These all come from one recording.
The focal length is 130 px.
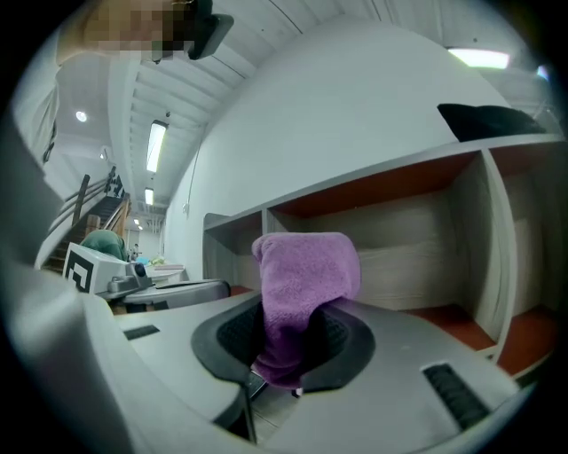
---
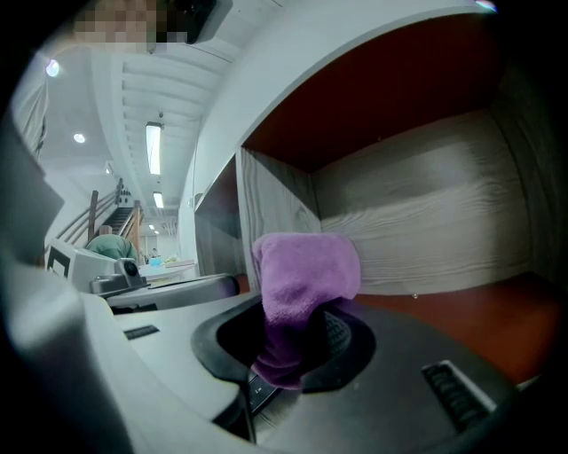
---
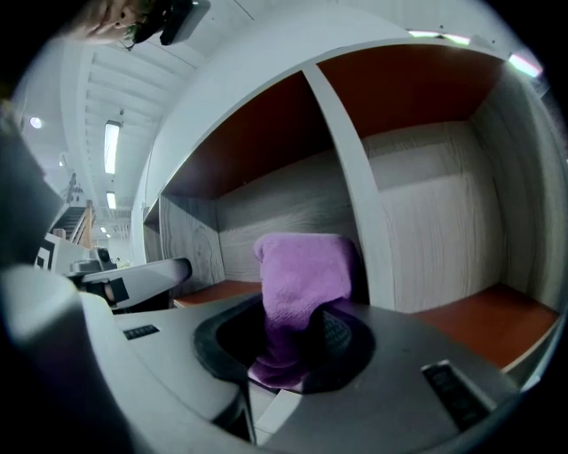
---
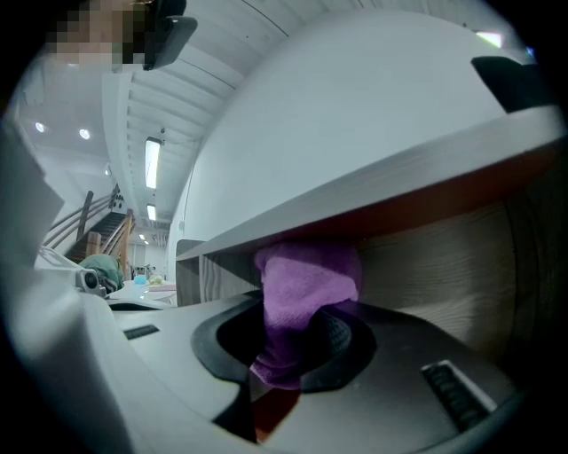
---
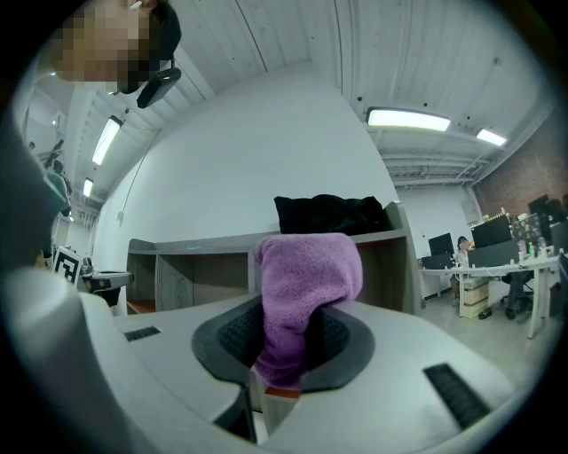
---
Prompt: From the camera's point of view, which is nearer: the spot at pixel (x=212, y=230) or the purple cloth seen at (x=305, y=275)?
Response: The closer one is the purple cloth seen at (x=305, y=275).

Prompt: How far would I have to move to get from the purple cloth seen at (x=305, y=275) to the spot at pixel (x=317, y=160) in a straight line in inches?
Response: Estimated: 16.3 inches.

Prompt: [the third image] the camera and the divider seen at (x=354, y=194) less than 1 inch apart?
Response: no

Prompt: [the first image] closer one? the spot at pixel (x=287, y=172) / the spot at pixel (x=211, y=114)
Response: The spot at pixel (x=287, y=172) is nearer.

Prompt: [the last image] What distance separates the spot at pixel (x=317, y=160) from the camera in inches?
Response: Estimated at 15.9 inches.

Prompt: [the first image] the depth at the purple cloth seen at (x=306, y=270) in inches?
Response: The depth is 3.1 inches.

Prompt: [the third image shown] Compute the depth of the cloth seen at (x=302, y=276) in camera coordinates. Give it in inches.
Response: That's 3.1 inches.

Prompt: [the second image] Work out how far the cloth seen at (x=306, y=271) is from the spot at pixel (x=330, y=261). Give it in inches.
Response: That's roughly 0.7 inches.

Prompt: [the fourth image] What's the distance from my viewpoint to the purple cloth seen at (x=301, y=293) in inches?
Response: Roughly 2.9 inches.

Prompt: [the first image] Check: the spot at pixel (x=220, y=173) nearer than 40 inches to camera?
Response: yes

